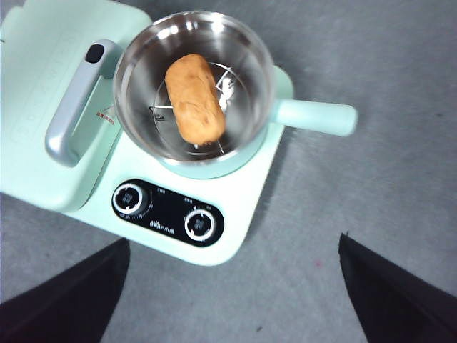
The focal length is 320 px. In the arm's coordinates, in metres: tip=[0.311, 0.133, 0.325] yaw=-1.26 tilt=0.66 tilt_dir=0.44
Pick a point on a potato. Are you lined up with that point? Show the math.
Potato: at (189, 80)
Where the gripper would land if lowered straight down: (256, 259)
Offset right in the image ≈ -0.058 m
Offset up in the image ≈ 0.163 m
Image right, in the arm's axes = (cos(yaw), sin(yaw)) = (cos(-1.26), sin(-1.26)) = (0.306, -0.952)
Image up, in the arm's axes = (-sin(yaw), cos(yaw)) = (0.952, 0.306)
Move = offset right · image right + offset up · image up = -0.058 · (0.306, -0.952) + 0.163 · (0.952, 0.306) = (0.137, 0.105) m
Target = tip + move = (0.311, 0.133) + (0.137, 0.105) = (0.448, 0.238) m
Length of the move = √(0.137² + 0.105²) = 0.173 m
Lined up (within 0.02 m)? 0.173 ≥ 0.02, so no
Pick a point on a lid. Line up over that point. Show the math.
Lid: at (46, 42)
Where the gripper would land if lowered straight down: (256, 259)
Offset right in the image ≈ -0.239 m
Offset up in the image ≈ 0.241 m
Image right, in the arm's axes = (cos(yaw), sin(yaw)) = (cos(-1.26), sin(-1.26)) = (0.306, -0.952)
Image up, in the arm's axes = (-sin(yaw), cos(yaw)) = (0.952, 0.306)
Move = offset right · image right + offset up · image up = -0.239 · (0.306, -0.952) + 0.241 · (0.952, 0.306) = (0.156, 0.301) m
Target = tip + move = (0.311, 0.133) + (0.156, 0.301) = (0.467, 0.434) m
Length of the move = √(0.156² + 0.301²) = 0.339 m
Lined up already (within 0.02 m)? 0.339 ≥ 0.02, so no
